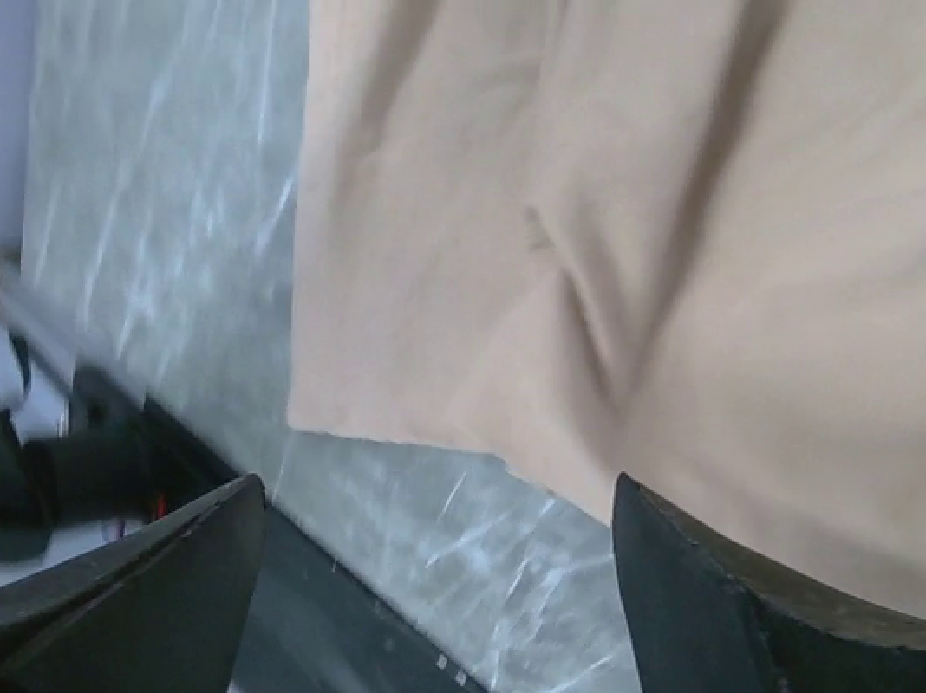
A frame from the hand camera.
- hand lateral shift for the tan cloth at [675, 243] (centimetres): right: 7.1
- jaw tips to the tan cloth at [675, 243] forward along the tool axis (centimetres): 9.4
